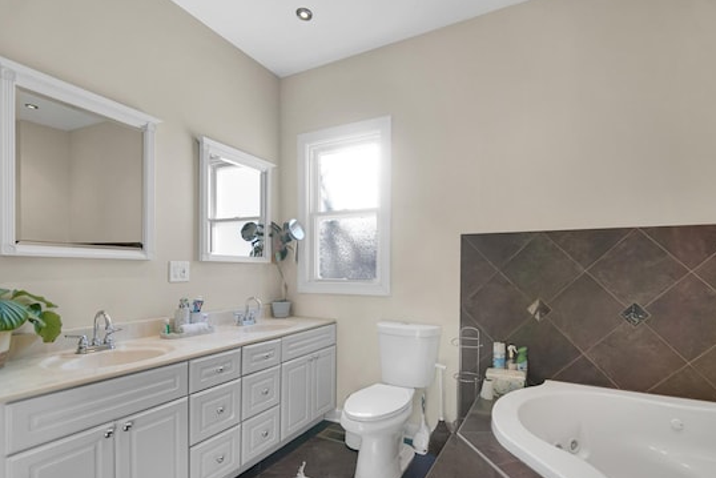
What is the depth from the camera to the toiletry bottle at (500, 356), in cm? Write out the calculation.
Edge pixels: (499, 341), (498, 368)
Real span parallel to the image plane ≈ 16.0 cm
Span in pixels = sqrt((499 - 498)^2 + (368 - 341)^2) = 27 px
Focal length ≈ 340 px
Distance = focal length * real span / span in pixels = 340 * 16.0 / 27 = 201.5 cm
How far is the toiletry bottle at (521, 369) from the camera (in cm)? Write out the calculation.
Edge pixels: (522, 346), (522, 387)
Real span parallel to the image plane ≈ 24.0 cm
Span in pixels = 387 - 346 = 41 px
Distance = focal length * real span / span in pixels = 340 * 24.0 / 41 = 199.0 cm
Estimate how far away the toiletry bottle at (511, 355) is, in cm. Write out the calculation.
Edge pixels: (511, 344), (511, 370)
Real span parallel to the image plane ≈ 15.5 cm
Span in pixels = 370 - 344 = 26 px
Distance = focal length * real span / span in pixels = 340 * 15.5 / 26 = 202.7 cm
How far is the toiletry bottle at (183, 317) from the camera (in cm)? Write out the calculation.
Edge pixels: (183, 297), (181, 333)
Real span parallel to the image plane ≈ 20.7 cm
Span in pixels = sqrt((183 - 181)^2 + (333 - 297)^2) = 36 px
Distance = focal length * real span / span in pixels = 340 * 20.7 / 36 = 195.5 cm
